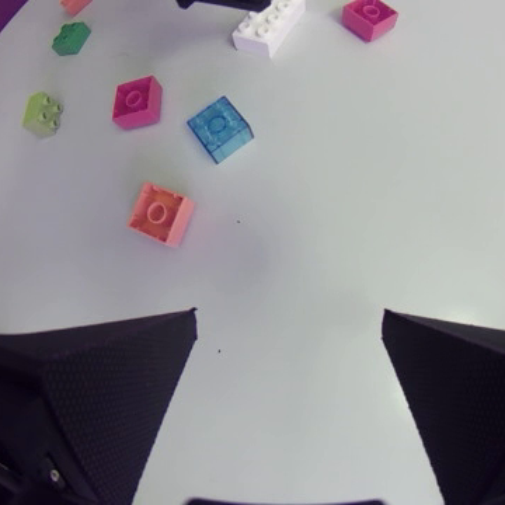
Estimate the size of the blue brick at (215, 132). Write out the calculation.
True span ~ 2.9 cm
Edge pixels: (202, 142), (240, 115)
Span in the image = sqrt((240 - 202)**2 + (142 - 115)**2) = 47 px
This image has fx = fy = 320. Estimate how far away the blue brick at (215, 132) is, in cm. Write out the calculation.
Distance from the camera = focal length * true span / span in the image = 320 * 2.9 / 47 = 19.7 cm
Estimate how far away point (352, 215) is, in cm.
19.9
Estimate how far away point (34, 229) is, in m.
0.21
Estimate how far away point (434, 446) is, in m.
0.07
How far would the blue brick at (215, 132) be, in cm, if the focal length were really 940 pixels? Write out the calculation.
Distance from the camera = focal length * true span / span in the image = 940 * 2.9 / 47 = 58.0 cm
